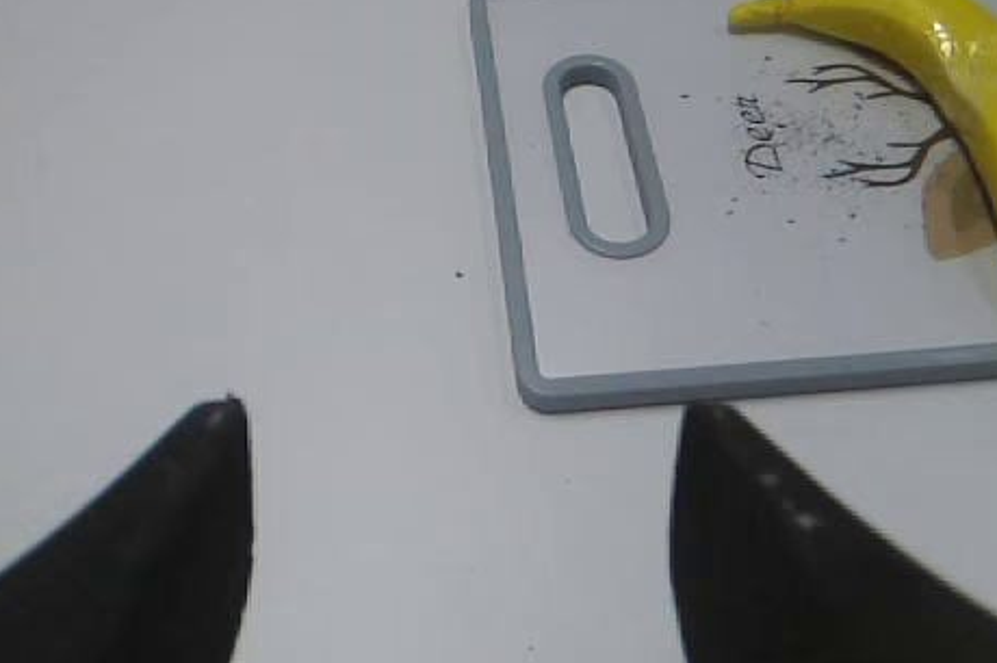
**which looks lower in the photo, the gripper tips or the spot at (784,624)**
In the photo, the spot at (784,624) appears lower than the gripper tips.

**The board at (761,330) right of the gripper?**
Yes.

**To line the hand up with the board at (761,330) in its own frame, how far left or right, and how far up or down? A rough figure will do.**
You'd move 4 inches right and 4 inches down.

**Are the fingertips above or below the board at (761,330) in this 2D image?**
In the 2D image, the fingertips are below the board at (761,330).

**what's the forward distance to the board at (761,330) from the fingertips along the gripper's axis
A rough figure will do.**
10 inches along the approach axis.

